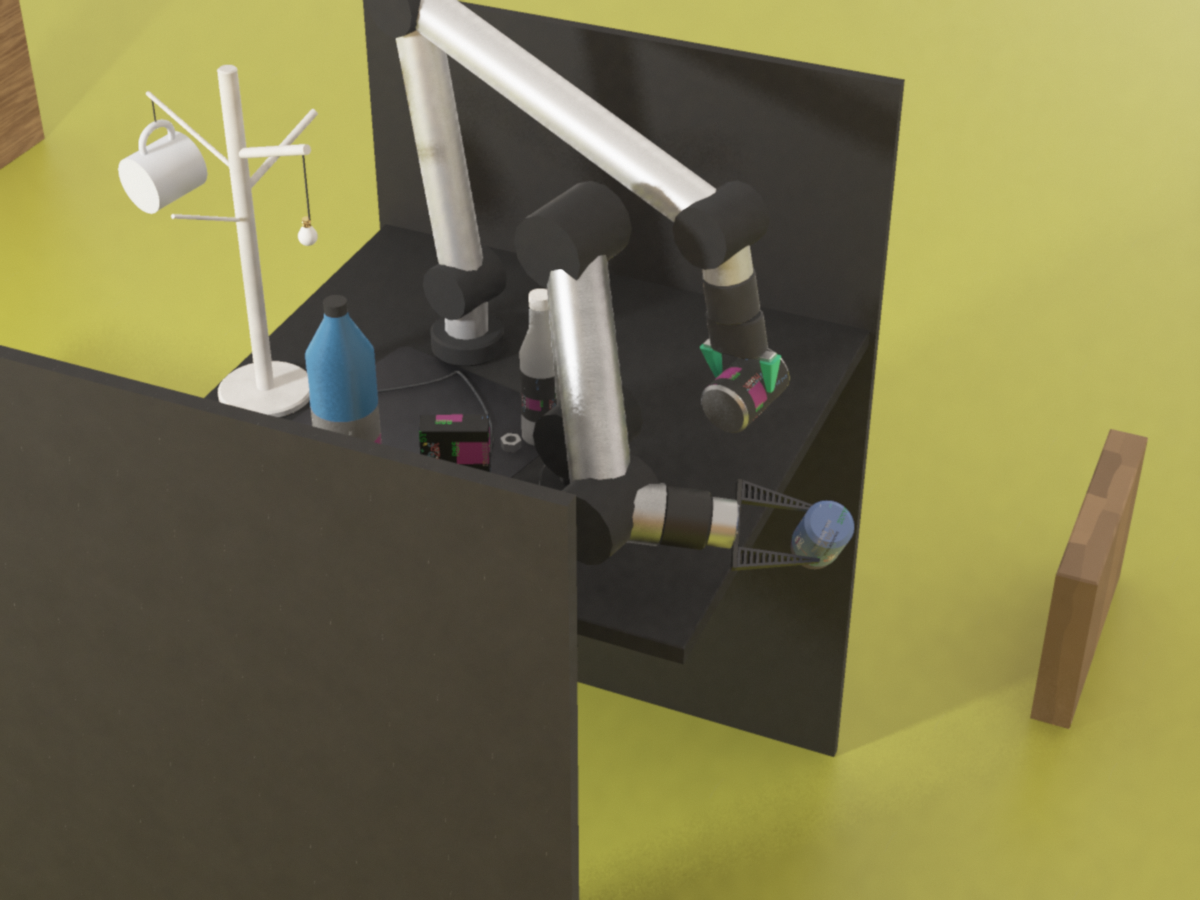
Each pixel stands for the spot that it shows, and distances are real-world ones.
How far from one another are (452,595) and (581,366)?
0.492 m

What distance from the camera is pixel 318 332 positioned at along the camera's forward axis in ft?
8.122

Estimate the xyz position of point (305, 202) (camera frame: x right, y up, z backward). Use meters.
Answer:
(-0.784, 0.659, -5.184)

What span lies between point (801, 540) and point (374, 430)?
0.581 m

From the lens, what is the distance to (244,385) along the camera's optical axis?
2834 mm

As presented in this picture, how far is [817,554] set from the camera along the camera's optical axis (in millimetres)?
2394

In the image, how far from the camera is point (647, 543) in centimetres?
239.1

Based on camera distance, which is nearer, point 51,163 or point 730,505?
point 730,505

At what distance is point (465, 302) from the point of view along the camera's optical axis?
282.3cm

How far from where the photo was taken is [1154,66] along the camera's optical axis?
19.266ft

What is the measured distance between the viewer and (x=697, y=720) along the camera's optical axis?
3.589 m

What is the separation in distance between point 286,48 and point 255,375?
11.094 ft

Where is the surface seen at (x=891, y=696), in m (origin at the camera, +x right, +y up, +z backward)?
(0.545, -0.461, -3.642)

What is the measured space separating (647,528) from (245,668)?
20.33 inches

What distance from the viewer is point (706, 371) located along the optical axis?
2890 millimetres

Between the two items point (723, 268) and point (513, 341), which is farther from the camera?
point (513, 341)

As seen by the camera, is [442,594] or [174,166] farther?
[174,166]

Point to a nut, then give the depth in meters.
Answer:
(510,442), 2.739 meters
